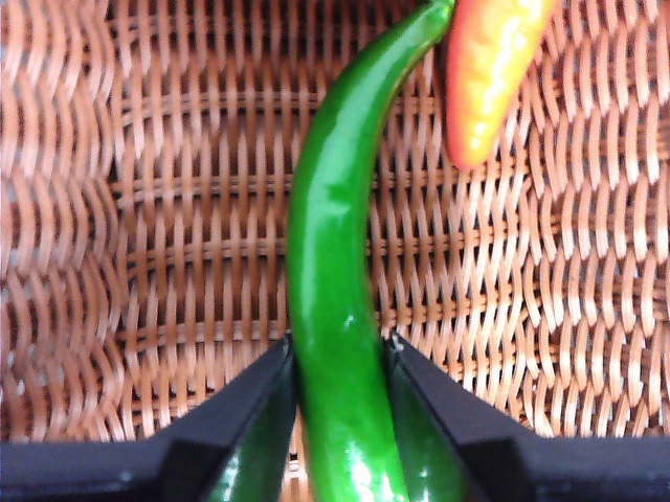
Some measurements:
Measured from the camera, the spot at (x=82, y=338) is 12.9 centimeters away.
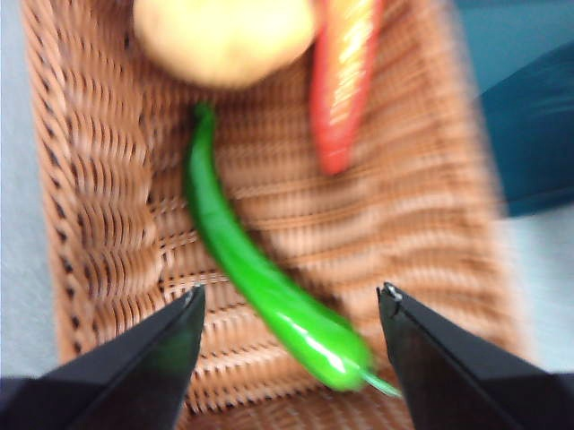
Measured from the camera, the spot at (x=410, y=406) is 11.0 centimeters away.
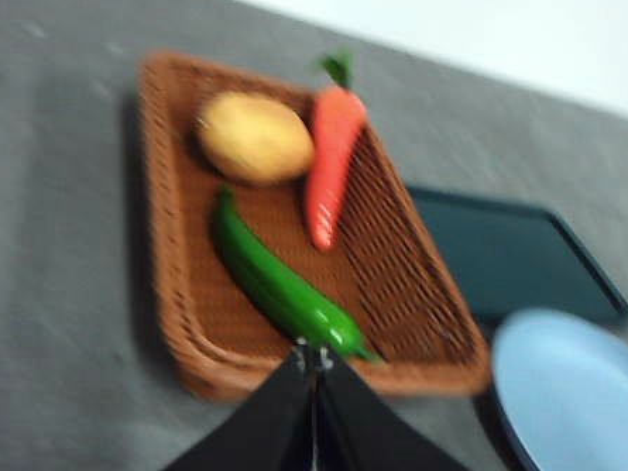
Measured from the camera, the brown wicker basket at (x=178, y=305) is 30.7 centimeters away.
